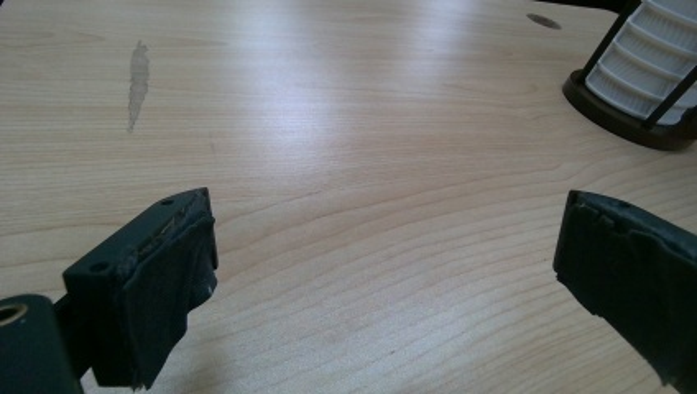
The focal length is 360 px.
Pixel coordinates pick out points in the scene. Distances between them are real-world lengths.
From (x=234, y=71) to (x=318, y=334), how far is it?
0.565ft

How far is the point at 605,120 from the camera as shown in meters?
0.276

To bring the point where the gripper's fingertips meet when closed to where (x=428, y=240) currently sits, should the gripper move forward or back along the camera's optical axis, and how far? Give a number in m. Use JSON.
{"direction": "forward", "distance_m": 0.046}

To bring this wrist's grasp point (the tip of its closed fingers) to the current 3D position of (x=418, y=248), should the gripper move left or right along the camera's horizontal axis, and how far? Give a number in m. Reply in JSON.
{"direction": "right", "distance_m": 0.020}

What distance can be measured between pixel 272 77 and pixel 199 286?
0.564 feet

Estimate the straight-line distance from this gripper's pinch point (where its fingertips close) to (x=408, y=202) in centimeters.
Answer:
6.3

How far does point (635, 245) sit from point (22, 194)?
187 mm

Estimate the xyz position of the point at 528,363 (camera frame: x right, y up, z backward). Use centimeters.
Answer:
(6.4, -6.0, -12.7)

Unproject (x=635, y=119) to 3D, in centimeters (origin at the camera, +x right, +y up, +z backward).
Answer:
(22.1, 6.0, -27.3)

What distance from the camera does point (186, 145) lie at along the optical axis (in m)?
0.167

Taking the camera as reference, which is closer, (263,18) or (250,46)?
(250,46)

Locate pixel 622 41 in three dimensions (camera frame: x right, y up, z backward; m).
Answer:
(0.210, 0.119, -0.271)

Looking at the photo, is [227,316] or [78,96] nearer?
[227,316]

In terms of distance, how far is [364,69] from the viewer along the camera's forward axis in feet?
0.855

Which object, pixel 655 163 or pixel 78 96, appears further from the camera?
pixel 655 163

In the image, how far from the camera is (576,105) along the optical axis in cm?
29.3

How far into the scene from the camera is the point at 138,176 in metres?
0.148

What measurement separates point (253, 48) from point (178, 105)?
8.6cm

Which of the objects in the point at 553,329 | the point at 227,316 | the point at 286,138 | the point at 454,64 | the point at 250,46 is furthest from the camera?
the point at 454,64

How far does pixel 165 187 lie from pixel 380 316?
101mm

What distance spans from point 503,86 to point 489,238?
18.1 cm

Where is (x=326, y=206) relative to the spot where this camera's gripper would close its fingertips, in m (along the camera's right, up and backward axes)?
(-0.020, -0.002, -0.048)

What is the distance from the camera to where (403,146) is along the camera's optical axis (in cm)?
20.4

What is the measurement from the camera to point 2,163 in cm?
13.9

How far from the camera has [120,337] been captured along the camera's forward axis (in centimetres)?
5.9

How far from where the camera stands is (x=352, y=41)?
290 mm

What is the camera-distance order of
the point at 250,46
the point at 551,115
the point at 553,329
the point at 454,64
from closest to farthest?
the point at 553,329
the point at 250,46
the point at 551,115
the point at 454,64
